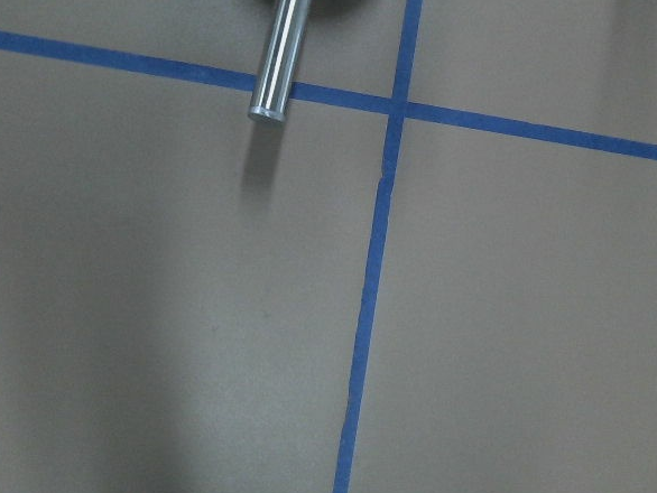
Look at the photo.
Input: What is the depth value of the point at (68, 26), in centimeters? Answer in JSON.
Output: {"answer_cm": 28.7}
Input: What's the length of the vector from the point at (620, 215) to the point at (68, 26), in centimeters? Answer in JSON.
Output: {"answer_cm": 36.1}
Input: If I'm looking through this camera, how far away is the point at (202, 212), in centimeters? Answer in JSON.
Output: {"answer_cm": 30.8}
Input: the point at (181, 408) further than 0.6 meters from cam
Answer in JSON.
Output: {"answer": false}
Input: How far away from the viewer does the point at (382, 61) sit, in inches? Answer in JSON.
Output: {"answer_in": 12.4}
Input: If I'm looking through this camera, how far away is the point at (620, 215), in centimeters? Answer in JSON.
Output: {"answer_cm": 34.8}
